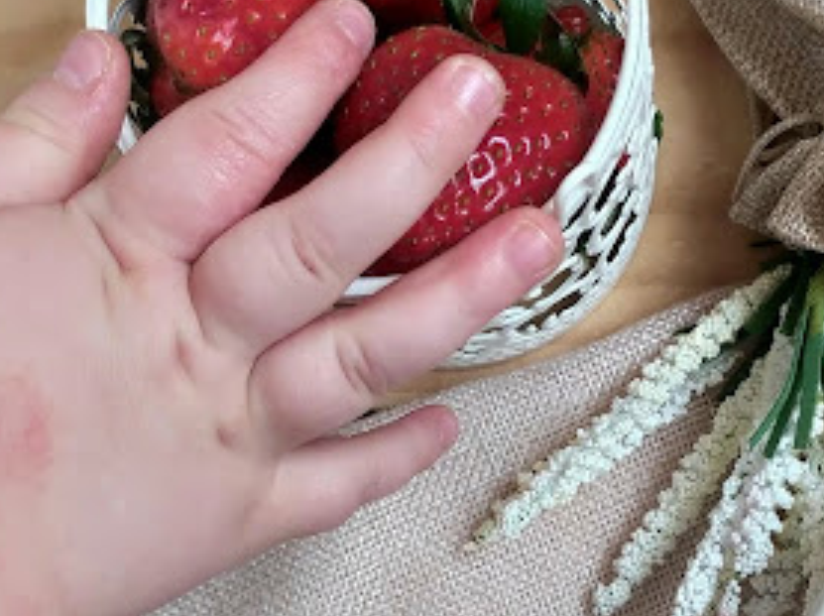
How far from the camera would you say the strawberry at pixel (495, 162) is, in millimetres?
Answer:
383 millimeters
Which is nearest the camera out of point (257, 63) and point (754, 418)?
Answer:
point (257, 63)
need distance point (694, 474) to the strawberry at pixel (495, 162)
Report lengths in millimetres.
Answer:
72 millimeters
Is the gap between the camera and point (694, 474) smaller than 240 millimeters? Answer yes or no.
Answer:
no
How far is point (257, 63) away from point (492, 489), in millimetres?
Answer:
99 millimeters
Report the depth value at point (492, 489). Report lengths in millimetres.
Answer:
445 millimeters
